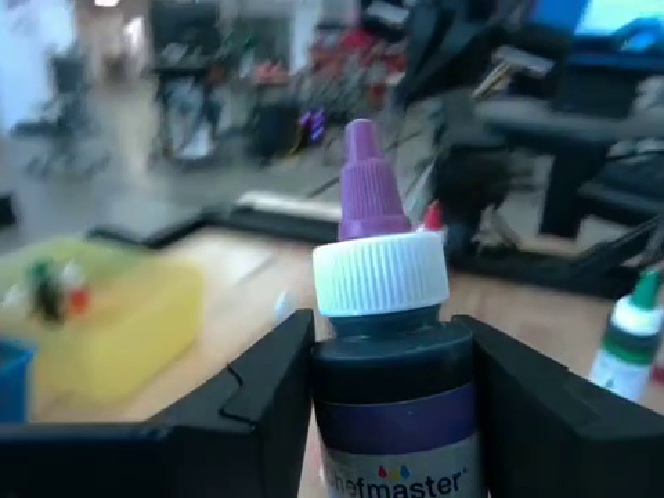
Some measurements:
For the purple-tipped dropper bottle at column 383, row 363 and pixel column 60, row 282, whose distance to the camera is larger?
Pixel column 60, row 282

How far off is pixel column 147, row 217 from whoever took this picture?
293.6 centimetres

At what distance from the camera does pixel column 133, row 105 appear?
445.0 centimetres

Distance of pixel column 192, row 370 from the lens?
40.4 centimetres

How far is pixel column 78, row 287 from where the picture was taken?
46.4 centimetres

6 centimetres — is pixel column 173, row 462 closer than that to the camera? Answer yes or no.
Yes

